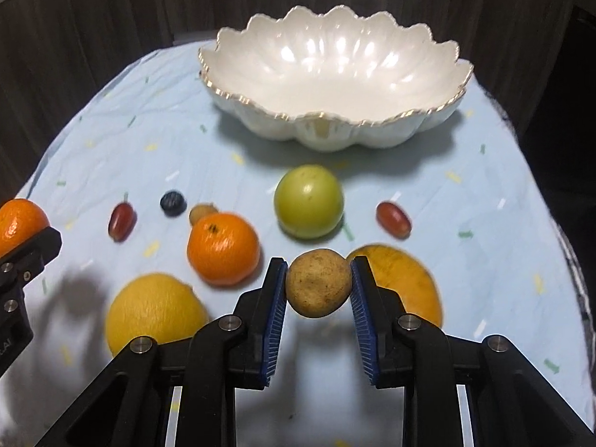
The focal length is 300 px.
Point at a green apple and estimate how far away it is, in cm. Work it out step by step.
Pixel: (308, 200)
Endpoints: (301, 165), (316, 239)
Span in pixels = sqrt((316 - 301)^2 + (239 - 165)^2) = 76 px
True span ≈ 5.0 cm
Distance from the camera = focal length * true span / span in pixels = 300 * 5.0 / 76 = 19.7 cm
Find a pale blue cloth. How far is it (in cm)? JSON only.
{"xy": [483, 193], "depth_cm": 23.1}
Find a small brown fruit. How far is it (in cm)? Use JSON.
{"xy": [318, 282], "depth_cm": 9.6}
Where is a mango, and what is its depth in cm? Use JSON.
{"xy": [403, 280], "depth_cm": 15.2}
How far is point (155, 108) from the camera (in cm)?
32.0
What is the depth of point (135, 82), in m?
0.368
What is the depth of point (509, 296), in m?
0.169
